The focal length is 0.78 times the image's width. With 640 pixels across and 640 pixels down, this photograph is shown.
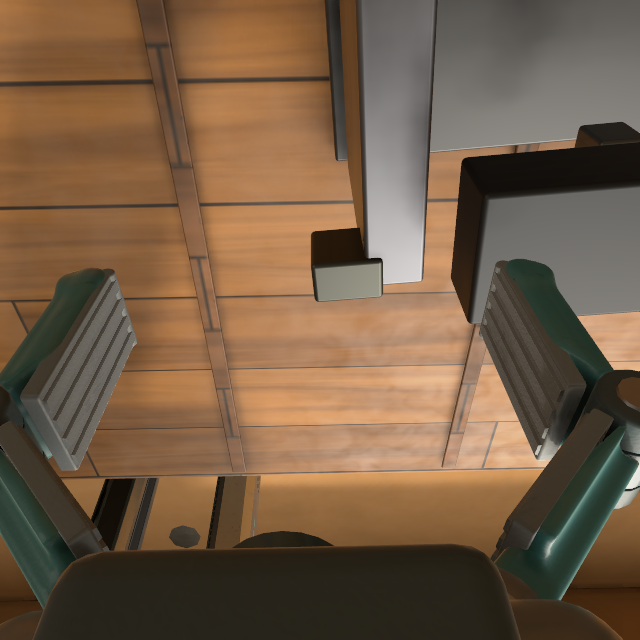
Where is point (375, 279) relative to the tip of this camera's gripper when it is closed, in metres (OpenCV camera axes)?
(0.027, -0.012, 0.076)

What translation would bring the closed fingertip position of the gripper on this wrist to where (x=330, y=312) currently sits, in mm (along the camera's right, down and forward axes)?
(12, -1, 278)

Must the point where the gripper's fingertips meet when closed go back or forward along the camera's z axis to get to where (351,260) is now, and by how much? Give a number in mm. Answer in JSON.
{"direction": "forward", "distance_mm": 72}

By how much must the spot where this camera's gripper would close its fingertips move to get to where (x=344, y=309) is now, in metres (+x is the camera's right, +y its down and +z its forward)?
(0.024, -0.003, 0.276)

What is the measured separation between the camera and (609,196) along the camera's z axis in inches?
5.80

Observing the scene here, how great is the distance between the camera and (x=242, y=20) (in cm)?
28.3

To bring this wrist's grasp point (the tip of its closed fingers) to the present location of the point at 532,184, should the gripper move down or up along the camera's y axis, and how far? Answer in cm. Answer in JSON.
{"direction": "up", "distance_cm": 3.5}

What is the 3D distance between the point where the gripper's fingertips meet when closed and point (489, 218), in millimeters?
62

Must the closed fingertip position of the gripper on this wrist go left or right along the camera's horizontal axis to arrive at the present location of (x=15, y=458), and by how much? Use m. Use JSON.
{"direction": "left", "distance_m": 0.047}

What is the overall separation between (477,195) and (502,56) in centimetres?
17.5

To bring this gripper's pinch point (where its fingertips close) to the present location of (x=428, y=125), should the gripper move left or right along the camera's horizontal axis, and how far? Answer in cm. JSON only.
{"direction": "right", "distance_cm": 4.1}

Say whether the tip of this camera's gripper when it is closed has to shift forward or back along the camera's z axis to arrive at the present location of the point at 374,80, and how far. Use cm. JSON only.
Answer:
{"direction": "forward", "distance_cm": 2.9}

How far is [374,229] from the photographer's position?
7.88 inches

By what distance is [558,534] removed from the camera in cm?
7.3

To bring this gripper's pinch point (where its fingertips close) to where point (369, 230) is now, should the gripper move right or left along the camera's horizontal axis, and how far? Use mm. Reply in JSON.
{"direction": "right", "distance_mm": 23}

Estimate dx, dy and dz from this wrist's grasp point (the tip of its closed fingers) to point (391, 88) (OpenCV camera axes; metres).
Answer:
(0.027, -0.071, 0.031)

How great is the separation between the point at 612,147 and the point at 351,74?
10.0cm

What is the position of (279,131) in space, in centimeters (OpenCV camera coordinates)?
(-2.6, -12.0, 32.1)

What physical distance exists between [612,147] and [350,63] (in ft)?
0.34

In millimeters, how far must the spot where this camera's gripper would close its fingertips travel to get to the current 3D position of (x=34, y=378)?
67
